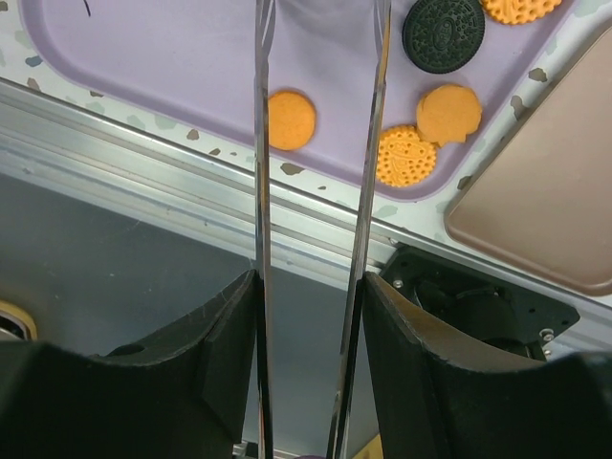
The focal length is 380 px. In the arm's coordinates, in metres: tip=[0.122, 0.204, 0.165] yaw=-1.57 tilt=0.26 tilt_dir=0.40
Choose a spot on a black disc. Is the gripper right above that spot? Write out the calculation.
Black disc: at (443, 33)
Going straight down, the gripper lands at: (333, 132)
Error right in the picture: about 0.063 m
Error up in the picture: about 0.069 m
Picture right, in the arm's axes = (cos(yaw), sin(yaw)) = (cos(-1.57), sin(-1.57)) = (0.001, -1.000)
Picture up, in the arm's axes = (-sin(yaw), cos(yaw)) = (1.000, 0.001)
Move = error right * picture right + error up * picture up = 0.063 * (0.001, -1.000) + 0.069 * (1.000, 0.001) = (0.069, -0.063) m
Goal = tip + move = (0.122, 0.204) + (0.069, -0.063) = (0.191, 0.141) m
Distance to move = sqrt(0.069^2 + (-0.063)^2) = 0.093 m
Lined up (within 0.02 m)? 0.093 >= 0.02, so no
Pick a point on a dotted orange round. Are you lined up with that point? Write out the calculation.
Dotted orange round: at (406, 158)
Going straight down, the gripper lands at: (333, 132)
Error right in the picture: about 0.054 m
Error up in the picture: about -0.013 m
Picture right, in the arm's axes = (cos(yaw), sin(yaw)) = (cos(-1.57), sin(-1.57)) = (0.001, -1.000)
Picture up, in the arm's axes = (-sin(yaw), cos(yaw)) = (1.000, 0.001)
Move = error right * picture right + error up * picture up = 0.054 * (0.001, -1.000) + (-0.013) * (1.000, 0.001) = (-0.013, -0.054) m
Goal = tip + move = (0.122, 0.204) + (-0.013, -0.054) = (0.109, 0.150) m
Distance to move = sqrt((-0.013)^2 + (-0.054)^2) = 0.056 m
Lined up (within 0.02 m)? 0.056 >= 0.02, so no
